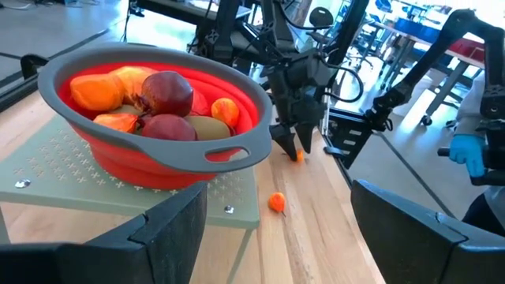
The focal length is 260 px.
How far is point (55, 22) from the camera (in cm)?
330.5
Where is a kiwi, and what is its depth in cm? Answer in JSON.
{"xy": [211, 128], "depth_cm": 25.7}
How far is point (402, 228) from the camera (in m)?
0.074
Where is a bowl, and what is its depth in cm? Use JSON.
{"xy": [179, 166], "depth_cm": 15.5}
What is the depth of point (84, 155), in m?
0.248
